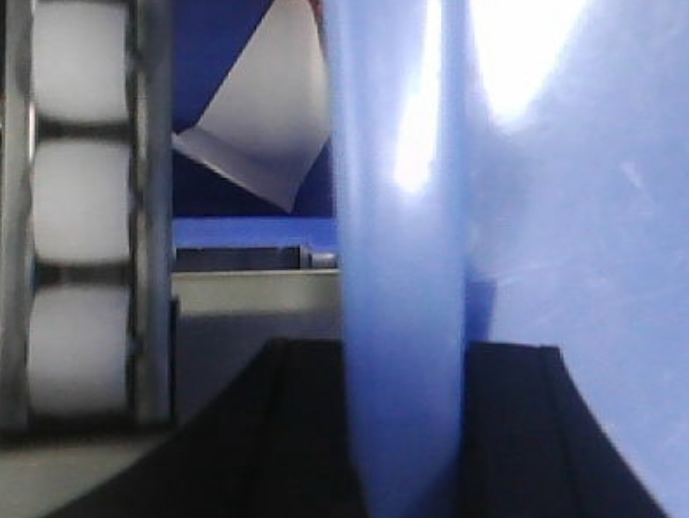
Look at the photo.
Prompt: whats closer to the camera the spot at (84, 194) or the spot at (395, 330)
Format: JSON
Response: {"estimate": "spot at (395, 330)"}

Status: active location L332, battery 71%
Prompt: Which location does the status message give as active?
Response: Location L332

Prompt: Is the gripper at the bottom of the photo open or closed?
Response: Its dark fingers look closed on the edge of the blue object between them.

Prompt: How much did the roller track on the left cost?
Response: The photo can't show what the roller track cost, so I can't tell.

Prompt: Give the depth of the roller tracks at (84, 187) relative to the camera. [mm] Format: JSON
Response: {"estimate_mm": 211}

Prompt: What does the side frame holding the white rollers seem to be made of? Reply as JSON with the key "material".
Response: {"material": "metal"}

